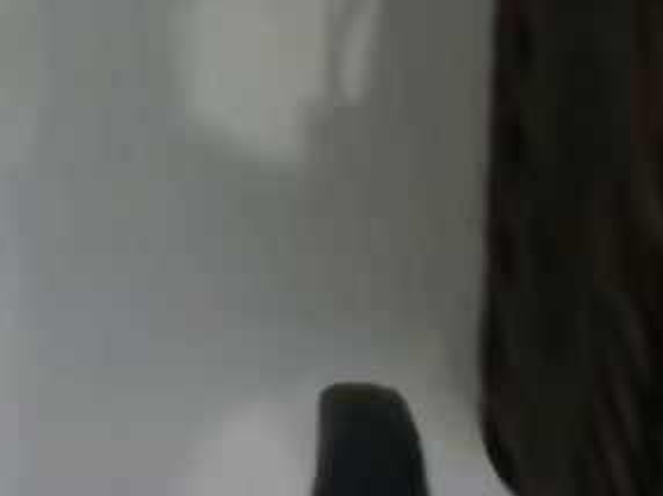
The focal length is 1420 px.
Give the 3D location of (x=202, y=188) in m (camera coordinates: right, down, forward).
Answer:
(-0.026, -0.012, 0.290)

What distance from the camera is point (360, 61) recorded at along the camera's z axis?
0.29 meters

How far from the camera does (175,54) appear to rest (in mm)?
286

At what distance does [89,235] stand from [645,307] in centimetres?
12.6

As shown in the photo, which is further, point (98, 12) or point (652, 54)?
point (98, 12)

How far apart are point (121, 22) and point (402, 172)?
0.218ft

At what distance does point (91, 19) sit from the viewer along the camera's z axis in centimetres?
28.2

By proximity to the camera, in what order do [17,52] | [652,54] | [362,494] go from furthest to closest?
[17,52] → [652,54] → [362,494]

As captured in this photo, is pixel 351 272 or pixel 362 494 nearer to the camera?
pixel 362 494

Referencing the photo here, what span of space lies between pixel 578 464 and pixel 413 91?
0.356ft

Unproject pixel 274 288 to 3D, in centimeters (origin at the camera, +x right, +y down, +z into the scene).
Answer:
(-1.2, 0.8, 29.6)

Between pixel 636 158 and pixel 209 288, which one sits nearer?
pixel 636 158

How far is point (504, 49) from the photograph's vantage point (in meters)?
0.29

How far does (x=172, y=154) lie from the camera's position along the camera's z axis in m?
0.29

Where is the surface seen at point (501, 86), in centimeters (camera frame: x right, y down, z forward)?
(3.5, -3.3, 29.4)

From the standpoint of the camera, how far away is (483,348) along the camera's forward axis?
30.5cm

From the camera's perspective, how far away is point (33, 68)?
0.920 feet

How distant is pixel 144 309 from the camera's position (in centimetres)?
29.0

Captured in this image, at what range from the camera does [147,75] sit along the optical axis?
28.6 cm

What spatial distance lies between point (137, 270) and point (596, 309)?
10.9cm

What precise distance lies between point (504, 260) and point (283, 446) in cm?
6.0

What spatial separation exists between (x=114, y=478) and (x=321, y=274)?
0.196 feet

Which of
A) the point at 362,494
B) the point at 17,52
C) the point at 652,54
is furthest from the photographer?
the point at 17,52
